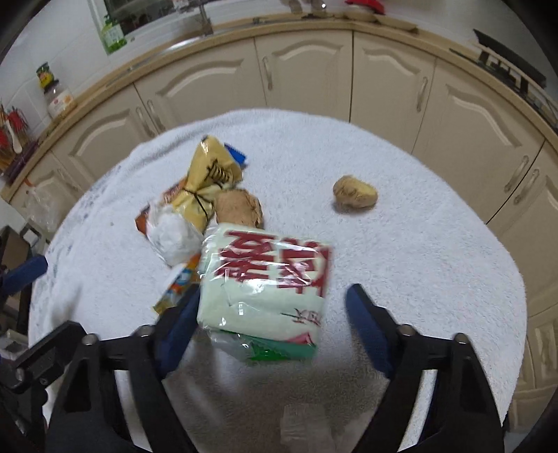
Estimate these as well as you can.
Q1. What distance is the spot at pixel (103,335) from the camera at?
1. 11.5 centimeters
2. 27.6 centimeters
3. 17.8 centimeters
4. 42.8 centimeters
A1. 1

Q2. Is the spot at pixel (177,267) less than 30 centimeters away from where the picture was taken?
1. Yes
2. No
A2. 1

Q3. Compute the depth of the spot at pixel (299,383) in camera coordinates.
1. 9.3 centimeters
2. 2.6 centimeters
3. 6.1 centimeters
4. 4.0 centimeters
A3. 1

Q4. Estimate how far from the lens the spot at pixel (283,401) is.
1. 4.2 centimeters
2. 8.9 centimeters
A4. 2

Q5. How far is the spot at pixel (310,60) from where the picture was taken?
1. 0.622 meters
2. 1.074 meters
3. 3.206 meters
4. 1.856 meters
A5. 1

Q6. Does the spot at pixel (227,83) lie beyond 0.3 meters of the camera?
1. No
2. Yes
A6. 2

